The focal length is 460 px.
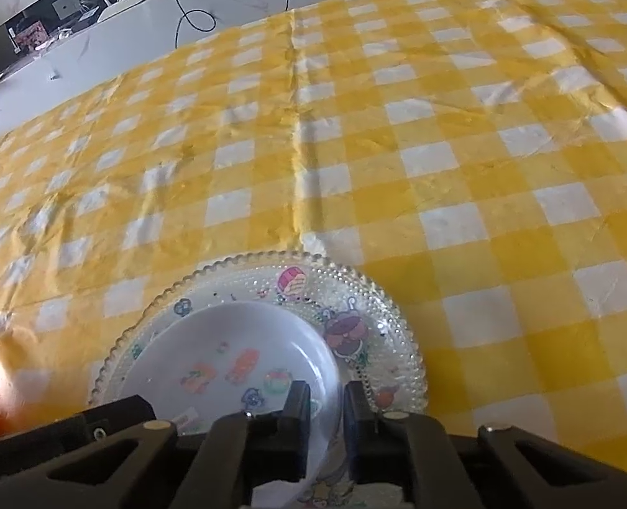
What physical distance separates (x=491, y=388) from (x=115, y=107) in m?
0.468

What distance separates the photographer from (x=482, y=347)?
0.183 metres

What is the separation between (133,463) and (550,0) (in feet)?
1.699

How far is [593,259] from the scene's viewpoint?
0.193 m

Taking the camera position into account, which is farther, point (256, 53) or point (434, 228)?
point (256, 53)

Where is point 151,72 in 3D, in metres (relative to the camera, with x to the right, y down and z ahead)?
(-0.192, -0.217, 0.502)

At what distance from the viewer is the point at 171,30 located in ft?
4.625

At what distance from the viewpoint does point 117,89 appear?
50.6cm

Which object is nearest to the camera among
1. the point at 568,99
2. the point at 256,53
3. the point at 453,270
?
the point at 453,270

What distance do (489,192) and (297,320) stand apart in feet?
0.440

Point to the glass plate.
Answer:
(274, 262)

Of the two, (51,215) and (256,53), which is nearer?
(51,215)

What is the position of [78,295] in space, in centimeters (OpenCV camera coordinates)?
(-15.3, 2.5, 27.6)

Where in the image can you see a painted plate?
[330, 488]

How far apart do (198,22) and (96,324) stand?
1.435 meters

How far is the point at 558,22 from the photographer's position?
1.155 feet

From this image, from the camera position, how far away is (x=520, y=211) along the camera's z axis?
22.4 cm

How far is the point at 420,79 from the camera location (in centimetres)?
33.0

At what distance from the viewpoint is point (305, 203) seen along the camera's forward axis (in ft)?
0.878
